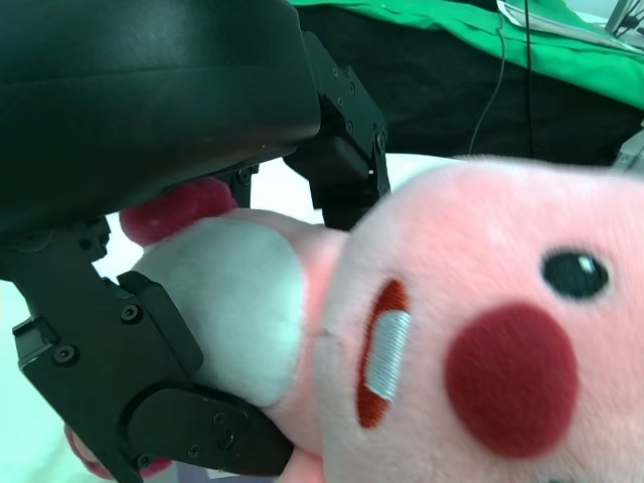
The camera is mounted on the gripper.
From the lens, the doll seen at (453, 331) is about 6.5 cm away.
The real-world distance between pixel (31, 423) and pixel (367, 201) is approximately 18.9 cm.
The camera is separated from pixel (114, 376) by 7.4 cm.
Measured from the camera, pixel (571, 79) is 66.9 cm away.
